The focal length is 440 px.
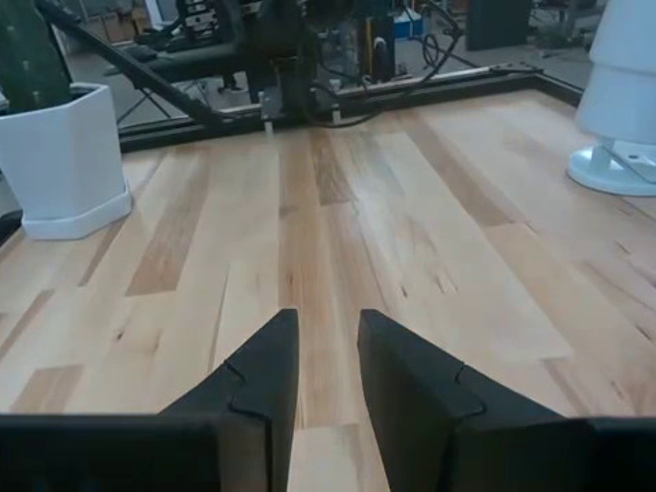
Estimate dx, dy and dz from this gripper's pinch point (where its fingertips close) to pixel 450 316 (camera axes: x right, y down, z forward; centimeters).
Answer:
(8.2, 2.8, 19.9)

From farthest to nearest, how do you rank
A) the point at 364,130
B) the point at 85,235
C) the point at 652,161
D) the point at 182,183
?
the point at 364,130 → the point at 182,183 → the point at 85,235 → the point at 652,161

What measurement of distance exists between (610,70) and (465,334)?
268 millimetres

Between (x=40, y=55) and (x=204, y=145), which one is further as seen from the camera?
(x=204, y=145)

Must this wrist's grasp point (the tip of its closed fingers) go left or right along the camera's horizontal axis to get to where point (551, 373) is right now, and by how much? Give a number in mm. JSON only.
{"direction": "right", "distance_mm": 125}

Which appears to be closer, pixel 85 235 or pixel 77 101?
pixel 77 101

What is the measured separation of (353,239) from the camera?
0.40 metres

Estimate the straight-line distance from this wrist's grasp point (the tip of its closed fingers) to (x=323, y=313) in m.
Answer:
0.22

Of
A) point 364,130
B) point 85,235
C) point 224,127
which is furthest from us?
point 224,127

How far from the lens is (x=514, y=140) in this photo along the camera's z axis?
0.56 meters

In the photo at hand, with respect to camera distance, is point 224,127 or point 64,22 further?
point 224,127

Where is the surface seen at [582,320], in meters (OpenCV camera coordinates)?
(0.160, 0.047, 0.294)

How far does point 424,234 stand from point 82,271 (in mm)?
322

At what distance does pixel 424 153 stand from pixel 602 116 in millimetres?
189

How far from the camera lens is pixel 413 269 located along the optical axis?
356 millimetres

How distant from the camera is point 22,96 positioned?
0.41 meters

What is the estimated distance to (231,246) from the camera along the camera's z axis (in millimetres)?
416

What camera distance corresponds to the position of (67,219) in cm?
45.2

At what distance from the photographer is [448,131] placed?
1.992 feet

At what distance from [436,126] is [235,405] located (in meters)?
0.62

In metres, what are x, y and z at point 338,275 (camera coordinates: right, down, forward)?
(0.008, 0.024, 0.361)

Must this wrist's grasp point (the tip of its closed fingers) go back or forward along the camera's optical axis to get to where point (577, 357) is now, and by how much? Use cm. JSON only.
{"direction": "forward", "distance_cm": 16.1}

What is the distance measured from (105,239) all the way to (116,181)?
0.07 m

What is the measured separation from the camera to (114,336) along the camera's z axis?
0.32 metres

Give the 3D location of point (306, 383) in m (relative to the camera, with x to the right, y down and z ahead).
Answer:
(-0.013, 0.084, 0.271)

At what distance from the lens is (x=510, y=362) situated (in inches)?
10.65
